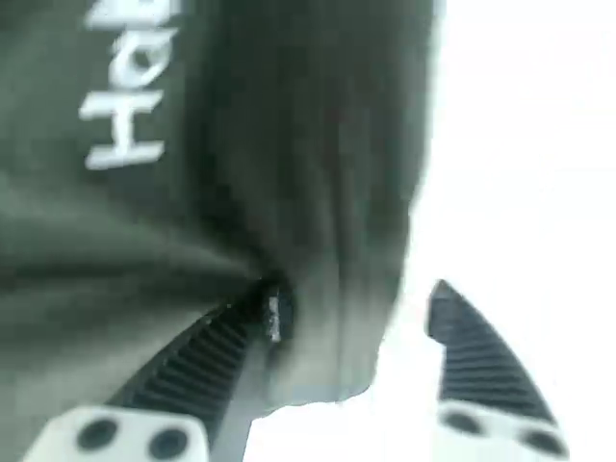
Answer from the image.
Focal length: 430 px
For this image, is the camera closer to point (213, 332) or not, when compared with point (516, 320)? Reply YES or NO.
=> YES
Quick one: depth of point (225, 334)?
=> Approximately 107 mm
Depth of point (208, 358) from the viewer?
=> Approximately 98 mm
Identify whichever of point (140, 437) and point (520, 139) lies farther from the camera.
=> Point (520, 139)
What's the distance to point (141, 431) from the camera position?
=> Approximately 72 mm
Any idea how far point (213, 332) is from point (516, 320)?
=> Approximately 193 mm
